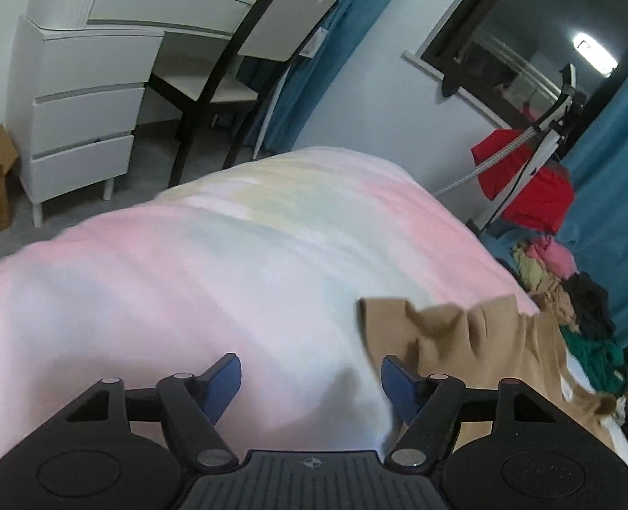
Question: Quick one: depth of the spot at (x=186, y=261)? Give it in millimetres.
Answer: 188 mm

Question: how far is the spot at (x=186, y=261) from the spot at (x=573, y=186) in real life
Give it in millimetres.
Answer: 1451 mm

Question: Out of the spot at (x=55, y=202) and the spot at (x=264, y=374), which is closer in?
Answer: the spot at (x=264, y=374)

